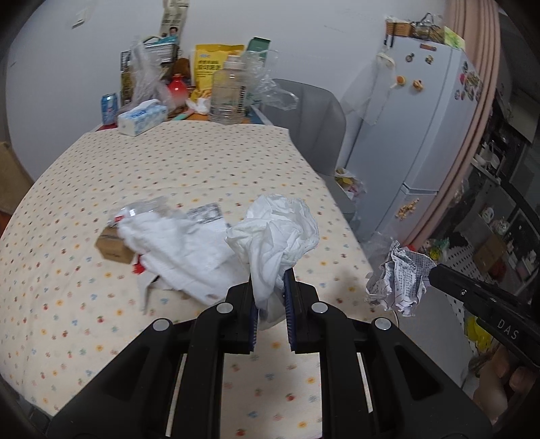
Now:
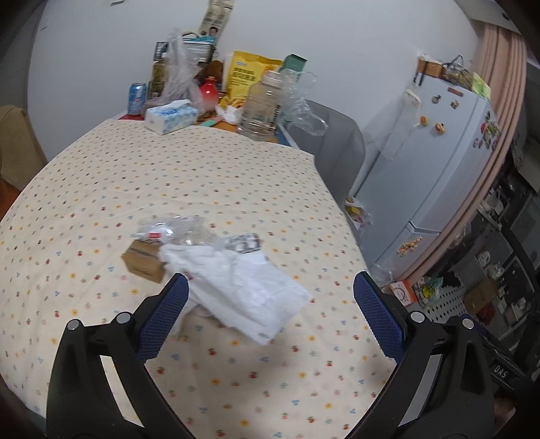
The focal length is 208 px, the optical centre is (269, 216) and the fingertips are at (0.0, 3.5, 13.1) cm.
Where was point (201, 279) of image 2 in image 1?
[147, 244]
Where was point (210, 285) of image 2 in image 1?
[156, 250]
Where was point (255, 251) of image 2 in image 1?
[216, 220]
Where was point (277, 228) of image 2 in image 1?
[245, 198]
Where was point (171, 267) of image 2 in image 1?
[128, 241]
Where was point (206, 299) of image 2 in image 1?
[159, 267]
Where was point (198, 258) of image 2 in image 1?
[143, 224]
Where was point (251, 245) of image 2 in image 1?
[211, 215]
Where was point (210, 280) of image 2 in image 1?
[153, 243]
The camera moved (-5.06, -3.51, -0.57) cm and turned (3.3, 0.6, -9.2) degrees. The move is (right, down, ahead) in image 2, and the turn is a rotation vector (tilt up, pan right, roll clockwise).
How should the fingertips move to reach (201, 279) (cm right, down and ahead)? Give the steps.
Match in image 1: (147, 244)
Lens distortion: too large to triangulate
Estimated depth: about 15.8 cm
Right of the camera: about -5.6 cm
Down from the camera: about 5.1 cm
Offset = (right, down, depth) - fingertips = (-5.6, 5.1, 15.8) - (0.0, 3.5, 13.1) = (-5.6, 1.6, 2.7) cm
Is that point where the fingertips would close? no
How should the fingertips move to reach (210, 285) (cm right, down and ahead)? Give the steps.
Match in image 1: (156, 250)
Lens distortion: too large to triangulate
Estimated depth: about 15.9 cm
Right of the camera: about -4.9 cm
Down from the camera: about 5.7 cm
Offset = (right, down, depth) - fingertips = (-4.9, 5.7, 15.9) - (0.0, 3.5, 13.1) = (-4.9, 2.2, 2.8) cm
Is that point where the fingertips would close? no
